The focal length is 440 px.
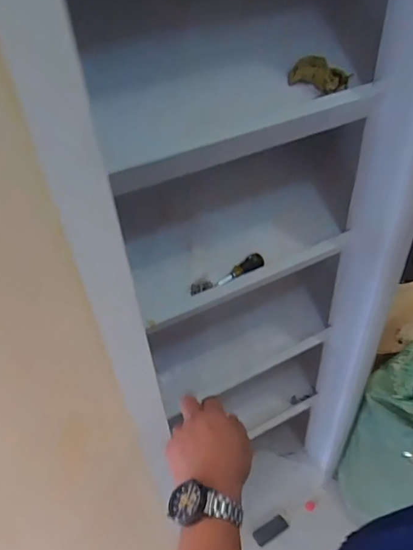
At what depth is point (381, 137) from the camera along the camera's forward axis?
734mm

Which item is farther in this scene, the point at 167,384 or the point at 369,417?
the point at 369,417

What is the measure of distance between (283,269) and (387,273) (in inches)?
11.92

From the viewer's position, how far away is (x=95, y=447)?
1.880ft

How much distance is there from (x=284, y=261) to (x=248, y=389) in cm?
47.5

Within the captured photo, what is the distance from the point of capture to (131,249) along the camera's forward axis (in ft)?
2.386

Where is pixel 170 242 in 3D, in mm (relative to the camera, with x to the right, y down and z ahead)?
(-62, -49, 780)

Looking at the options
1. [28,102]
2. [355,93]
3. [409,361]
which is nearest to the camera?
[28,102]

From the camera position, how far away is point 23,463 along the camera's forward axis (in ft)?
1.783

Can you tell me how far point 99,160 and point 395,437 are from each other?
1.084m

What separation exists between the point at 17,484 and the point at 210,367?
1.594ft

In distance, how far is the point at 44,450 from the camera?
548 mm

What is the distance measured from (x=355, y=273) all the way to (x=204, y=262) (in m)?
0.343

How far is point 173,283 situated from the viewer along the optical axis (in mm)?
753

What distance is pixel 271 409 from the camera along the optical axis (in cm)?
113.7

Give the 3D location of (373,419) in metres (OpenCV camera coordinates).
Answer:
(0.472, 0.413, 1.174)

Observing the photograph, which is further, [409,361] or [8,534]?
[409,361]

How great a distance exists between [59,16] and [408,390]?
1.006 metres

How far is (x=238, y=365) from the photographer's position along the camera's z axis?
978 mm

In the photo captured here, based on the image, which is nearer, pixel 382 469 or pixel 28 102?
pixel 28 102

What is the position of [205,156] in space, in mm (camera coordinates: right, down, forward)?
(0, -153, 621)

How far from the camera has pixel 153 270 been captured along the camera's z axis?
73.6 cm

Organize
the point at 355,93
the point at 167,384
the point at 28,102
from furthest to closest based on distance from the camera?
the point at 167,384 → the point at 355,93 → the point at 28,102
